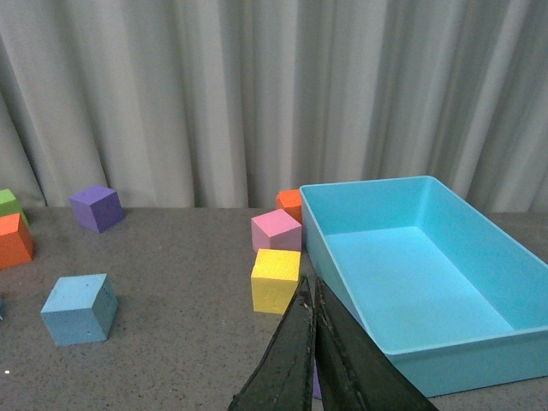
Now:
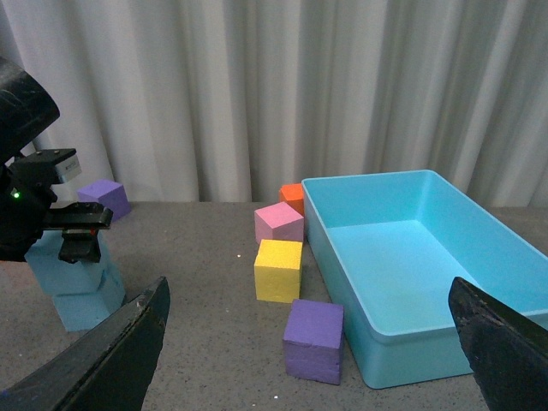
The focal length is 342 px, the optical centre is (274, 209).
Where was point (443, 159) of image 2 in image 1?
[444, 163]
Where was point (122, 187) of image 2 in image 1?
[115, 193]
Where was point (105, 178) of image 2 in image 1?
[98, 184]
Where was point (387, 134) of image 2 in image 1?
[386, 139]
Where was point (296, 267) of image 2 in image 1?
[294, 278]
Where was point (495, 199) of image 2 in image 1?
[495, 204]
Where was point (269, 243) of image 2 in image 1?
[266, 253]
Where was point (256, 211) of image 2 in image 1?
[253, 219]
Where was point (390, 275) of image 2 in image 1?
[391, 284]
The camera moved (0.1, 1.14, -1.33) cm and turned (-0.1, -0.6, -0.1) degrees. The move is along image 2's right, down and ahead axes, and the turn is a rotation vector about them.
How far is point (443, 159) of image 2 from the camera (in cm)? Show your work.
Match in image 1: (444, 163)
Lens distortion: small
Without the rotation = (444, 163) rotated by (0.1, 0.6, 0.1) degrees = (449, 162)
Disparity in x = 449 - 443 = 6 px, too small to triangulate
Estimated depth ≈ 70.2 cm
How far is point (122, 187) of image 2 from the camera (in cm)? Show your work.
Match in image 1: (115, 193)
Lens distortion: small
Without the rotation = (115, 193) rotated by (0.1, 0.6, 0.1) degrees = (119, 192)
Disparity in y = 192 - 187 = 5 px, too small to triangulate
Estimated depth ≈ 66.6 cm
